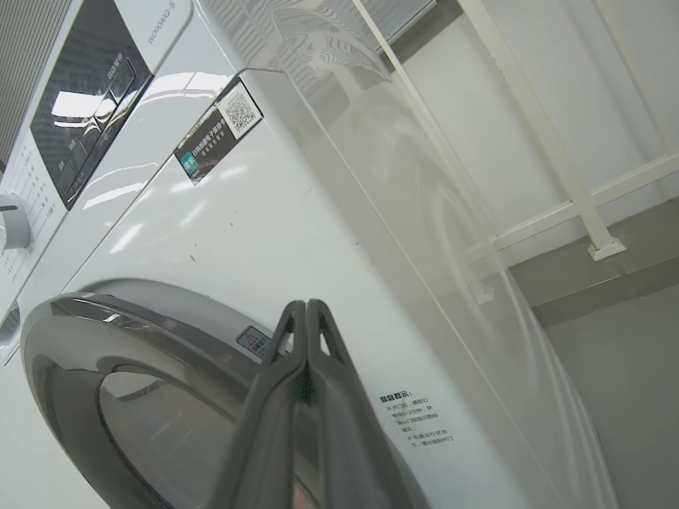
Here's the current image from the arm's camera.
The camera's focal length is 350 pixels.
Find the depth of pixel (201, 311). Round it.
8 in

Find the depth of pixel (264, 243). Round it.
7 in

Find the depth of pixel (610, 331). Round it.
33 in

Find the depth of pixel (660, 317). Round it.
31 in

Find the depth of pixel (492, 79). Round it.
36 in

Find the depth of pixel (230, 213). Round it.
7 in

